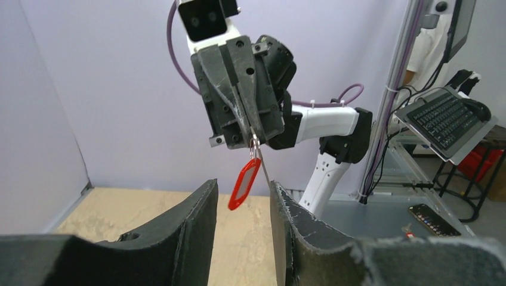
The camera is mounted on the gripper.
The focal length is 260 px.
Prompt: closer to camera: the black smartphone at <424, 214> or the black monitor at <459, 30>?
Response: the black monitor

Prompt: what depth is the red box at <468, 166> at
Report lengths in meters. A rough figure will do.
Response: approx. 2.13 m

